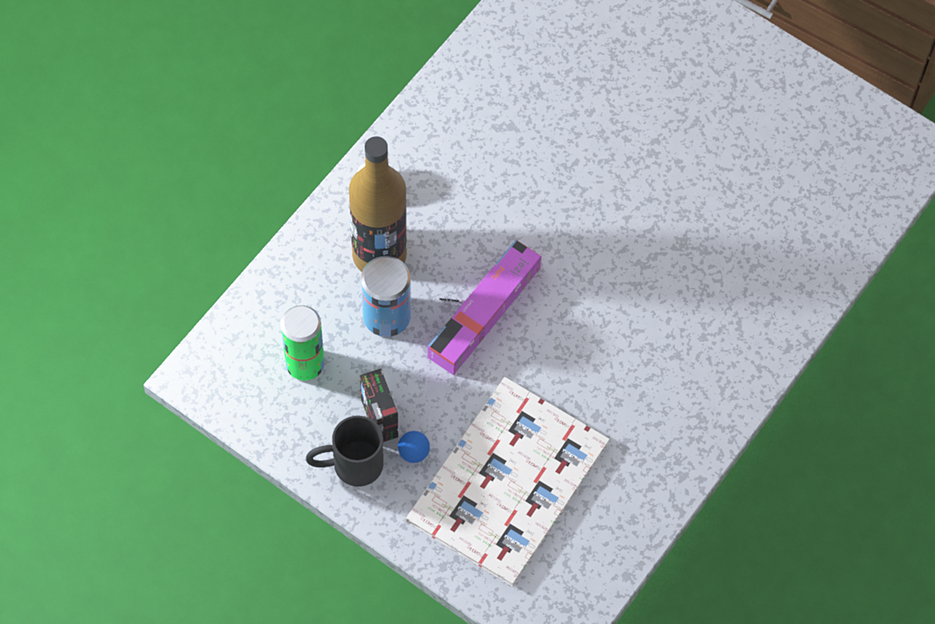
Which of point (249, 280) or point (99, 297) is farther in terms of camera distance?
point (99, 297)

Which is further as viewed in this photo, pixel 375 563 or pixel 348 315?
pixel 375 563

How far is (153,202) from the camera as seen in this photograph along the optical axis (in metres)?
4.090

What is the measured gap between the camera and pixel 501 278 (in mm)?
3302

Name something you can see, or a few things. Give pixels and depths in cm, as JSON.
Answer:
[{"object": "box", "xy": [379, 403], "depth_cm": 316.9}]

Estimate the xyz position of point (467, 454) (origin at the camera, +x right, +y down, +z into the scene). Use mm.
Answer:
(0, 189, 3217)

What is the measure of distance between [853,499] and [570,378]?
2.612 ft

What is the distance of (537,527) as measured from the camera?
10.414ft

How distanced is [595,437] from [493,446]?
0.451 ft

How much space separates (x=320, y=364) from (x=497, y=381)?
24.1cm

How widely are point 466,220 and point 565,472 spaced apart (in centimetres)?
40.6

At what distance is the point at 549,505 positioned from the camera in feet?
10.458

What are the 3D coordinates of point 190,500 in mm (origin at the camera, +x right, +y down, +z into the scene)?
(-443, 301, 3858)

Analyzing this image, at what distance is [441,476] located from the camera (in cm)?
320.3

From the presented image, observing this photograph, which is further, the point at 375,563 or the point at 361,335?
the point at 375,563

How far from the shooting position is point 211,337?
129.85 inches

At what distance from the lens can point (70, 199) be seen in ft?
13.415

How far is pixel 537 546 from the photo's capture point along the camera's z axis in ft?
10.418
